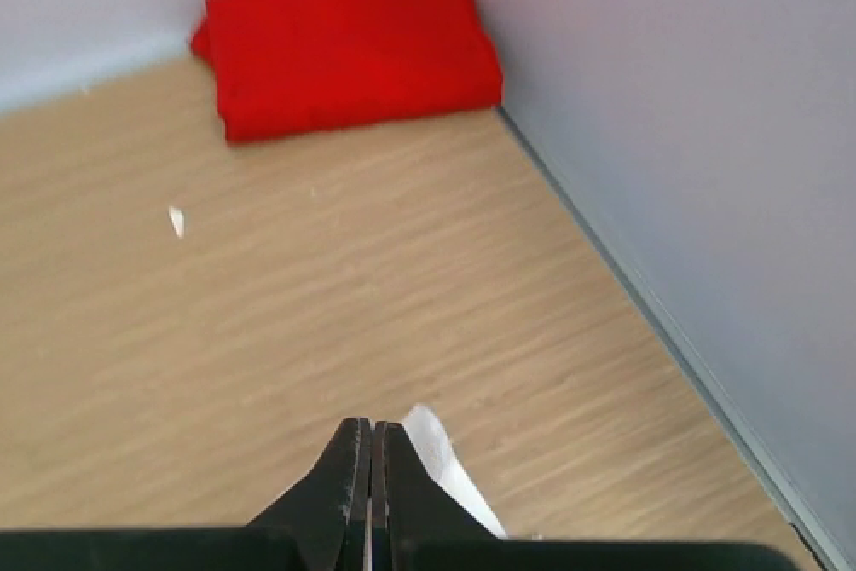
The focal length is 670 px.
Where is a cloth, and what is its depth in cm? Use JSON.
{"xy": [379, 45], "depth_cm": 59.9}
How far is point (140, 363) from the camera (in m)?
0.500
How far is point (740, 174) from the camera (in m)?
0.414
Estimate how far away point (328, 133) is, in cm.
59.5
